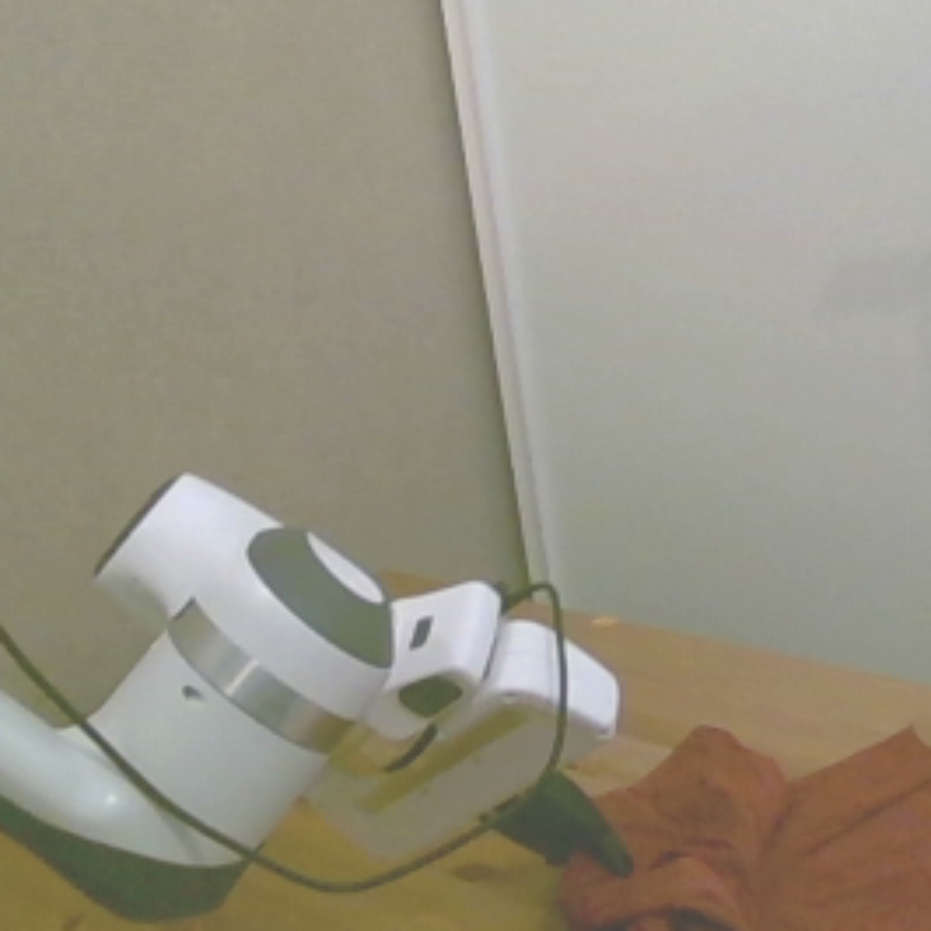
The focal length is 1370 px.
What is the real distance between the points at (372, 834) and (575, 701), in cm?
18.0
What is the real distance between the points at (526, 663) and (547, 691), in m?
0.02
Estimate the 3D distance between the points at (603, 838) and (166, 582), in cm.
30.9
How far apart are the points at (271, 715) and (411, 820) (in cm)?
22.1
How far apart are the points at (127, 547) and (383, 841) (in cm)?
25.4
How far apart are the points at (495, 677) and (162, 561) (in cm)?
17.5
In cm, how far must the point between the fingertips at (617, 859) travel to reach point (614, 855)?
1.8
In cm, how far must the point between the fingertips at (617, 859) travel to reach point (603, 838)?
2.6
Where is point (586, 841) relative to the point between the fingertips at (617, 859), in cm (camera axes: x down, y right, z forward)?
-1.8, -1.9, -2.5
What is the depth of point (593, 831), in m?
0.79
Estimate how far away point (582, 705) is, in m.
0.71
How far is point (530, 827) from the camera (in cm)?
79.1
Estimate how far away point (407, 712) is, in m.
0.70
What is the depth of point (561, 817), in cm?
78.1
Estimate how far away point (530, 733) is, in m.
0.73
